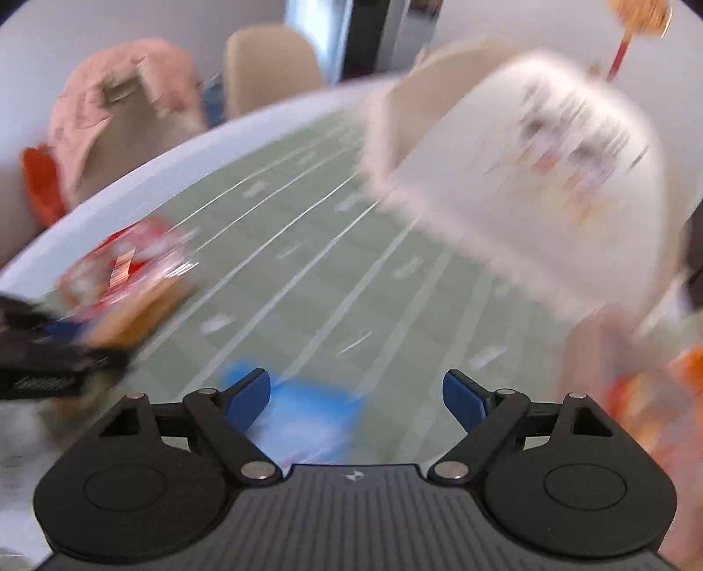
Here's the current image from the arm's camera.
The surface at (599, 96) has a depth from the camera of 0.283 m.
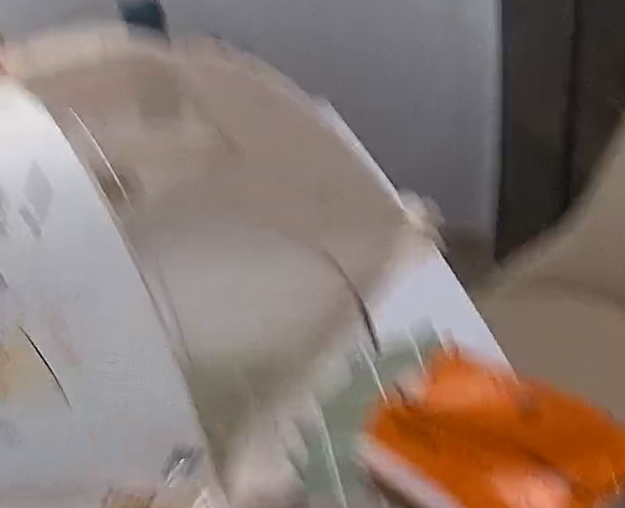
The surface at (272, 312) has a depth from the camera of 0.510 m.
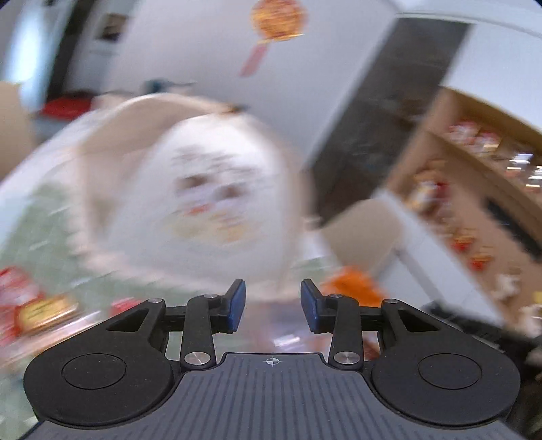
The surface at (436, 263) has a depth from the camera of 1.000 m.
